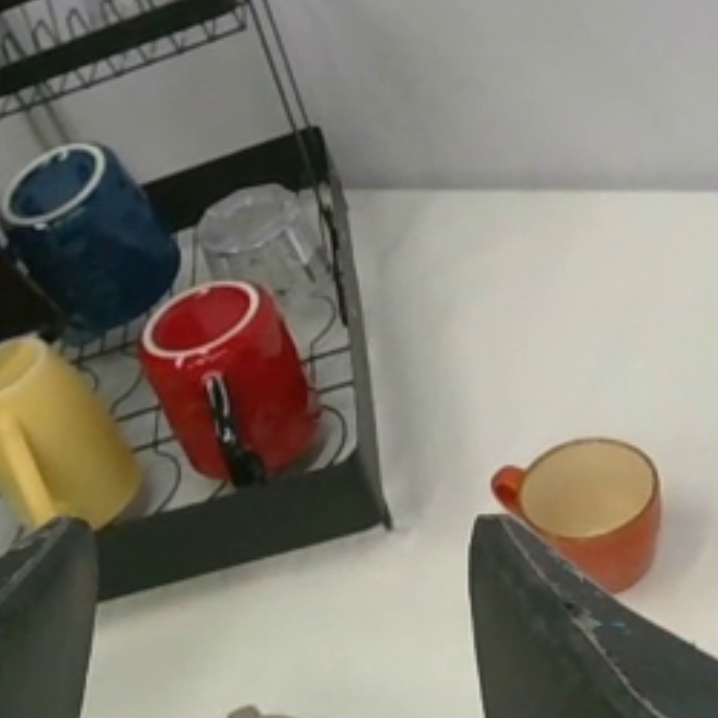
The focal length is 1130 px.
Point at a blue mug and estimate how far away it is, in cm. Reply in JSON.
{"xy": [87, 231], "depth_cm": 65.2}
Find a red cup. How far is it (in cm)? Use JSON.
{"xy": [222, 360], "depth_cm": 60.3}
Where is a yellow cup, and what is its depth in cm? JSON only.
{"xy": [56, 455], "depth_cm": 62.1}
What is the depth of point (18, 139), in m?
1.05
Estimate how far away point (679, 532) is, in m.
0.55
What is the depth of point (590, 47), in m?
0.74
